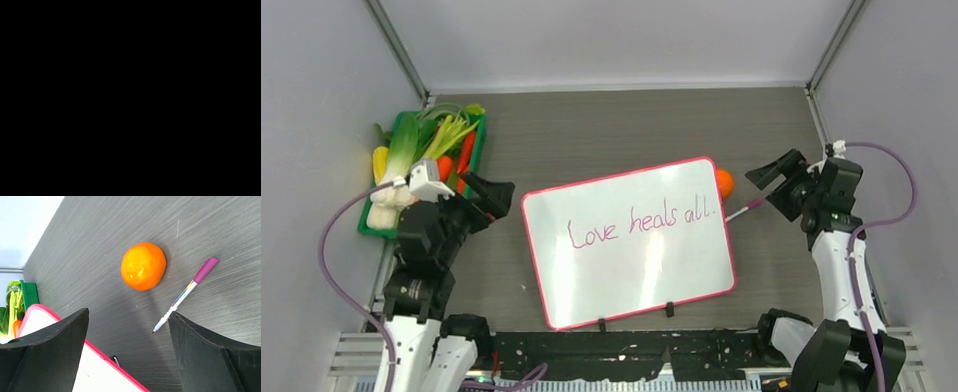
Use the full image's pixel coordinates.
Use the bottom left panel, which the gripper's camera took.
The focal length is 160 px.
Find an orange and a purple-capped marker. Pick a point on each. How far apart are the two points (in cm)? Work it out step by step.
Orange: pixel (143, 265), depth: about 25.1 cm
Purple-capped marker: pixel (185, 295), depth: about 25.4 cm
Offset in the image plane: about 8.2 cm
Depth offset = 25.4 - 25.1 = 0.3 cm
Distance = sqrt(offset in the image plane^2 + depth offset^2) = sqrt(8.2^2 + 0.3^2) = 8.2 cm
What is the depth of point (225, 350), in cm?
6.0
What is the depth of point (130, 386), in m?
0.218
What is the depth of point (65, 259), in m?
0.530
